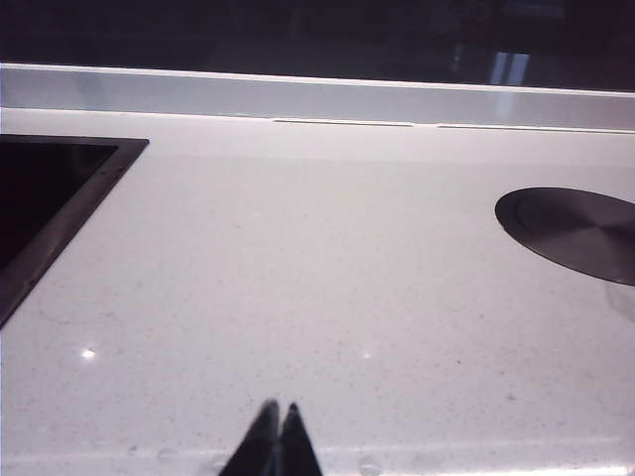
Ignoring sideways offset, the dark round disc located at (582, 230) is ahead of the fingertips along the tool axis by 27 centimeters.
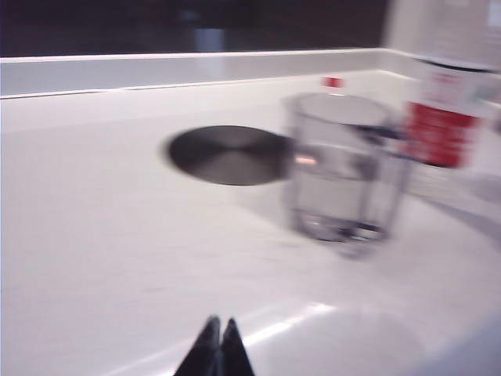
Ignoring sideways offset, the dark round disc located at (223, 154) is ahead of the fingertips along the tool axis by 32 centimeters.
